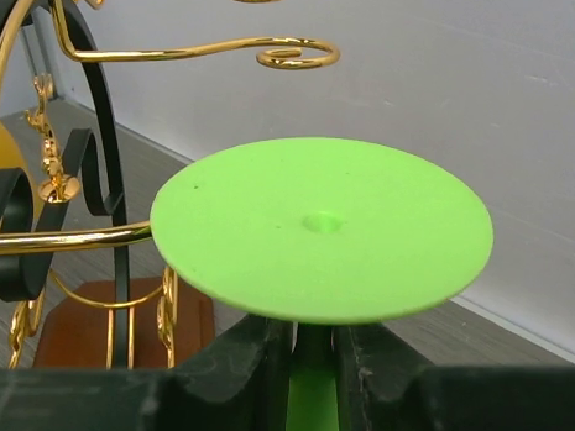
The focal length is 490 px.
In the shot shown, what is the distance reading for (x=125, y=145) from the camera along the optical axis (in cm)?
66.4

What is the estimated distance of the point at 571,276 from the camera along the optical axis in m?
0.40

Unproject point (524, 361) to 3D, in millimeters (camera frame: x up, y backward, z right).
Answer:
(-127, -405, 207)

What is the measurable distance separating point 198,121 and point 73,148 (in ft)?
1.21

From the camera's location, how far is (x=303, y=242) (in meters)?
0.10

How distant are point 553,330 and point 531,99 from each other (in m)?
0.22

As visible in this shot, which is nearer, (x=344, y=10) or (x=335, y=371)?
(x=335, y=371)

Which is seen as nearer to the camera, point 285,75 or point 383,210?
point 383,210

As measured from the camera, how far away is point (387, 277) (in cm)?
9.1

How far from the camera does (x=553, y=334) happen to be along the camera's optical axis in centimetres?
43.5

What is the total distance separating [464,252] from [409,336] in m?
0.35

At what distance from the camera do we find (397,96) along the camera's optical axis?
433mm

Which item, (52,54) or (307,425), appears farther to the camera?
(52,54)

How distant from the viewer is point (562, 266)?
15.86 inches

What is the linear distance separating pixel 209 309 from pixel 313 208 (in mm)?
340

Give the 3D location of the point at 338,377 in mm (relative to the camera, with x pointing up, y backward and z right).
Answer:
(-38, -113, 12)

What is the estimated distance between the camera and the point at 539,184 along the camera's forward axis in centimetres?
38.5

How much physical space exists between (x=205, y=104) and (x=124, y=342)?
1.075 feet

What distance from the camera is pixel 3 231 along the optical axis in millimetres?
170

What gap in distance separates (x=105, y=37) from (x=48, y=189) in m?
0.51

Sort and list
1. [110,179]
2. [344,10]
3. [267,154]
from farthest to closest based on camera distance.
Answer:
[344,10] > [110,179] > [267,154]

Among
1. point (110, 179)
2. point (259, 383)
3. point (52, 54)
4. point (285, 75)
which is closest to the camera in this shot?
point (259, 383)

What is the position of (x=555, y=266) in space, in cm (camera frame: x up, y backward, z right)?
(-4.4, -40.6, 23.4)
